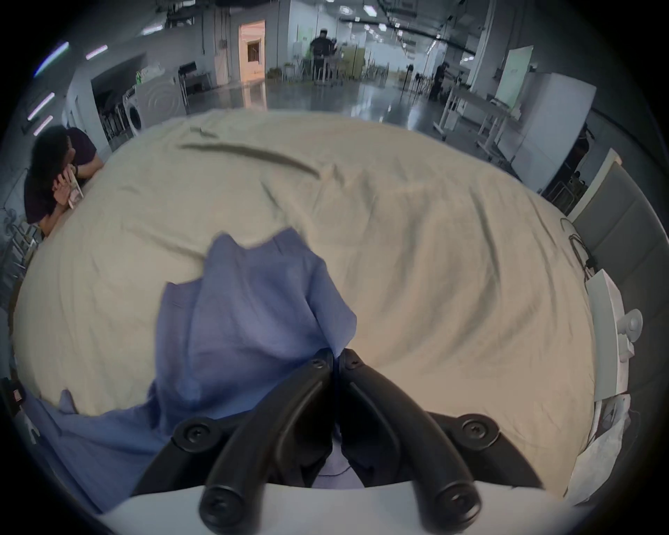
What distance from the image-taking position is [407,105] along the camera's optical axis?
9.423 feet

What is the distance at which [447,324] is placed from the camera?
0.150 metres

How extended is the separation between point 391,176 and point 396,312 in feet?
0.661

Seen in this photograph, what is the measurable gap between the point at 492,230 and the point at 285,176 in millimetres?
300

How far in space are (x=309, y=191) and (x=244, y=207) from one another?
0.254 feet

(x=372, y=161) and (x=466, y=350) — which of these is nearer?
(x=466, y=350)

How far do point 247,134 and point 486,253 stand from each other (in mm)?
457

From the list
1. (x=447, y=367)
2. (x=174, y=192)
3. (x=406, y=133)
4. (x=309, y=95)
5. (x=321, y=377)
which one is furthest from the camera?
(x=309, y=95)

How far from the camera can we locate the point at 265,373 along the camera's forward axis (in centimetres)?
11.6

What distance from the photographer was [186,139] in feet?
1.076

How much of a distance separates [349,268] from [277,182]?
0.147 meters

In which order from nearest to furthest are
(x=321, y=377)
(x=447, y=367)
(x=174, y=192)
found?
(x=321, y=377) → (x=447, y=367) → (x=174, y=192)

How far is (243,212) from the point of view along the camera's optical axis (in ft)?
0.643

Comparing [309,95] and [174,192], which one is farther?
[309,95]

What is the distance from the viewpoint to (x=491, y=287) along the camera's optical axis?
0.572 feet

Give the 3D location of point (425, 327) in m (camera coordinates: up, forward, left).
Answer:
(-0.049, 0.147, -0.075)

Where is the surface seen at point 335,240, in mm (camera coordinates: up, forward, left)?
(25, 185, -1)

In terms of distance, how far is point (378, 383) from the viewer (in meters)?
0.070

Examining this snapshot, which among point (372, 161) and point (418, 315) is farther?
point (372, 161)

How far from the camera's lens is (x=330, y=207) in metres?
0.209

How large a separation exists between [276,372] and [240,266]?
86 mm

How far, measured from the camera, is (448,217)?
0.739 ft

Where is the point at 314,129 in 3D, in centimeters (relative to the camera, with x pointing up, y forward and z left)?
(28.3, 34.1, 4.0)
